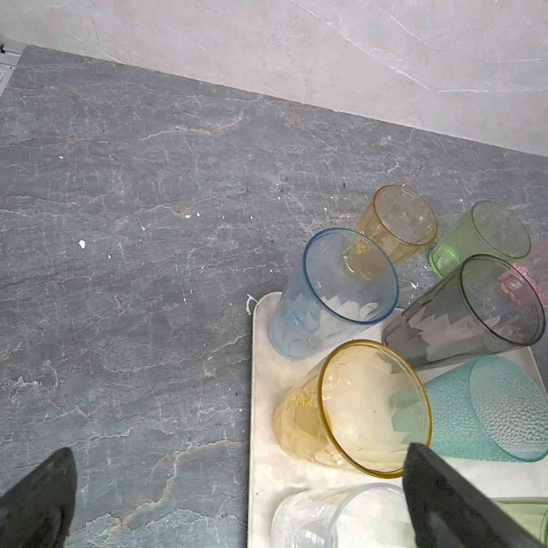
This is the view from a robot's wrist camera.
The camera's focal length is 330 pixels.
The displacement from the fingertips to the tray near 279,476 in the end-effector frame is 1.5in to the right, 8.4in down and 5.7in forward.
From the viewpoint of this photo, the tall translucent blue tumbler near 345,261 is 12.0in away.
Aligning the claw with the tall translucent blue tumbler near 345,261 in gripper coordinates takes 3.9in to the right and 1.3in down.
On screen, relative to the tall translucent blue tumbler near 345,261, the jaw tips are lower.
